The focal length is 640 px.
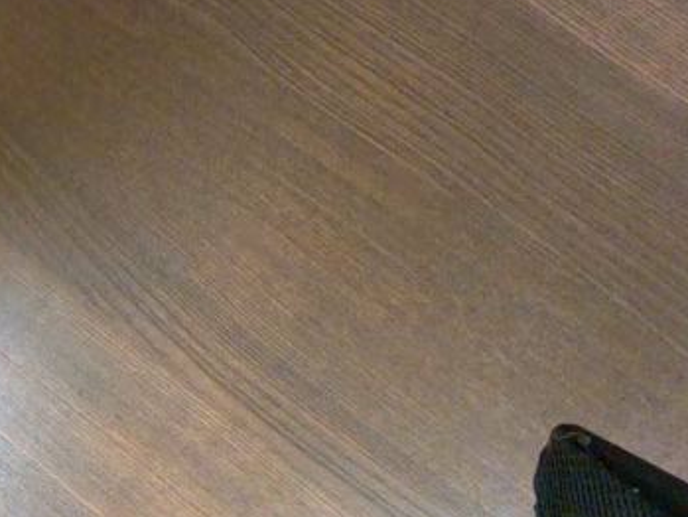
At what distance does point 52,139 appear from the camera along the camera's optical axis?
36.0cm

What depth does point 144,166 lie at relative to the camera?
36.1cm

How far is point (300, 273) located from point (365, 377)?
0.068m

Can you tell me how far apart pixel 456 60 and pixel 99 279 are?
23.8cm

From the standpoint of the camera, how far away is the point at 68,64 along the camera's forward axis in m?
0.358

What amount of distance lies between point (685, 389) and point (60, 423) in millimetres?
347

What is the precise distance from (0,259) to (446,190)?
0.267 m

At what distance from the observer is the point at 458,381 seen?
368mm

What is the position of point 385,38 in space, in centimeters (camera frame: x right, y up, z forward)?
(2.2, 12.2, 35.9)

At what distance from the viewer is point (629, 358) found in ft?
1.205

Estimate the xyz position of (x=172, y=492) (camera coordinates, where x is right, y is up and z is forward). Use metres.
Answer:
(-0.102, -0.138, 0.371)

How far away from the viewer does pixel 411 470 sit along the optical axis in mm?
370

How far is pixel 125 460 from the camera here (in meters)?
0.371

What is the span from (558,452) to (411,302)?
267mm

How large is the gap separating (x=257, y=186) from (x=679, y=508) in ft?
1.005

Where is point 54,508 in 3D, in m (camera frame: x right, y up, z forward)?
(-0.177, -0.153, 0.373)

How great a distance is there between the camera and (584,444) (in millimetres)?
92

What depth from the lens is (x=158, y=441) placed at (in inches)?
14.56
